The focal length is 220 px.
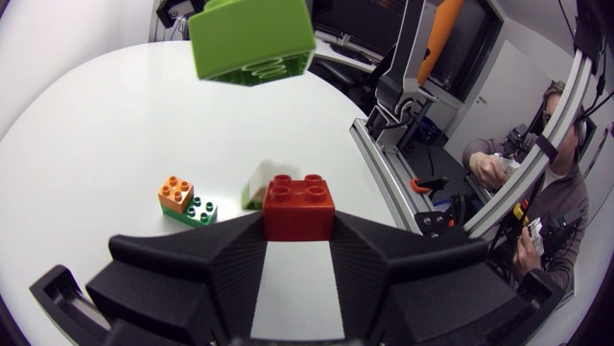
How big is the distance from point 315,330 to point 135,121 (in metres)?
0.42

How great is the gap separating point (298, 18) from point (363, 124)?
0.45m

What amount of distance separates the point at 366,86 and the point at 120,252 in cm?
114.7

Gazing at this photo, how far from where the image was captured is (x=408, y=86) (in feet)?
1.20

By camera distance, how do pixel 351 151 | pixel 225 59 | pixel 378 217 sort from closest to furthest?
pixel 225 59, pixel 378 217, pixel 351 151

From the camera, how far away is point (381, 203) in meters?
0.36

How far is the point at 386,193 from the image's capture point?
367 millimetres

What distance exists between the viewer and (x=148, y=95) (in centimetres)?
37.6

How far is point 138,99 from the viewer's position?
357mm

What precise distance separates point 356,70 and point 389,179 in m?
1.31

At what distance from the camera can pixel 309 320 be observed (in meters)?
0.18

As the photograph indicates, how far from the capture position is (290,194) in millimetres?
106

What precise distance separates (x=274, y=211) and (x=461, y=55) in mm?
3838

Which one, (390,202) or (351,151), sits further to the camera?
(351,151)

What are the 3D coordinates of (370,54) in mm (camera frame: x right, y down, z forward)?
(785, -1081, 2043)

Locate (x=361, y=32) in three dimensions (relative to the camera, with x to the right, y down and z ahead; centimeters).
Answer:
(55.5, -106.8, 160.5)

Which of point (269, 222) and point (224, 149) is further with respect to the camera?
point (224, 149)

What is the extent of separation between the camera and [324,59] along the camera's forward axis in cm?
116.4

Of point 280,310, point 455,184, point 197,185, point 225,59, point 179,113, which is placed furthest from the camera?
point 455,184

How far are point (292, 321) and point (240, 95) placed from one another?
454 mm

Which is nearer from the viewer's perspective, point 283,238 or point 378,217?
point 283,238

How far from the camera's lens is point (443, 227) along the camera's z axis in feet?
0.93

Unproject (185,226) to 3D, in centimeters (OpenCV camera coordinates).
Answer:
(-12.9, 8.1, 22.1)
